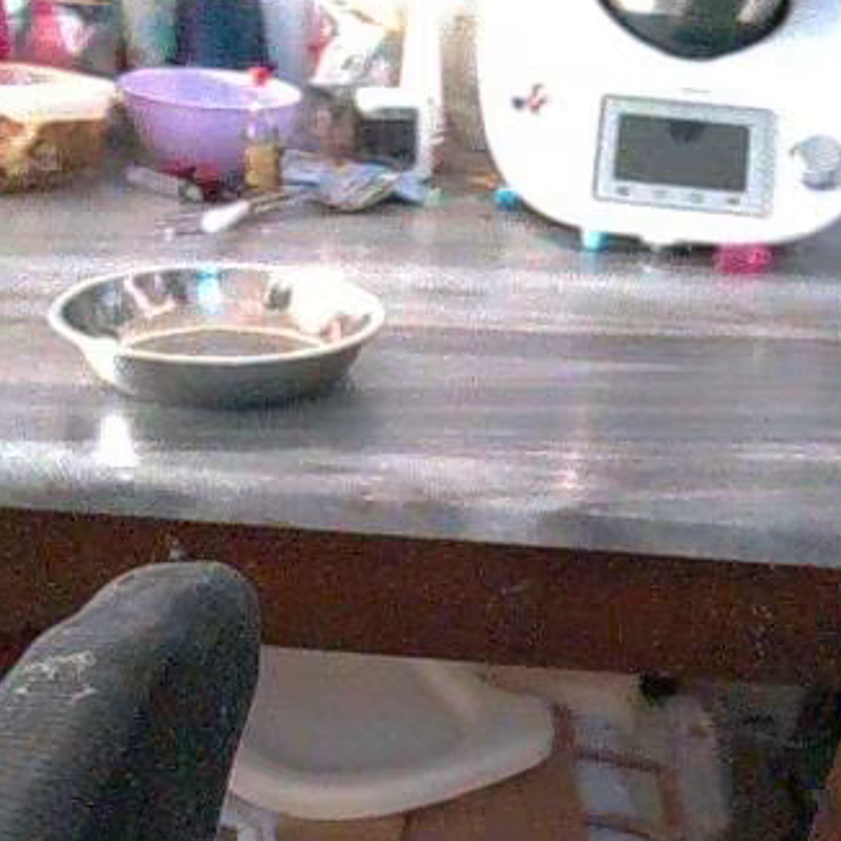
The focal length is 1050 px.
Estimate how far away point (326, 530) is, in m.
0.38
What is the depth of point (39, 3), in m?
0.86
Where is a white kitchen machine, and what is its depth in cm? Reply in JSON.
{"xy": [682, 91], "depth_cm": 71.9}
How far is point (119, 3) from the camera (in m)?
0.89
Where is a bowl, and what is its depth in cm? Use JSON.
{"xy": [207, 336], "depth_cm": 49.2}
